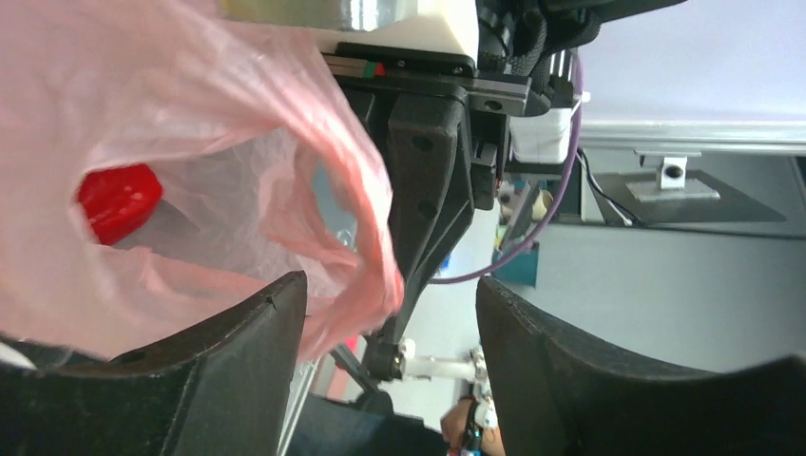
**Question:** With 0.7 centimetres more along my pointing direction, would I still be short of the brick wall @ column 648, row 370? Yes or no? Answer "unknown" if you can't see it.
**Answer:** unknown

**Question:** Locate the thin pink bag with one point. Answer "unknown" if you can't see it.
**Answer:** column 190, row 114

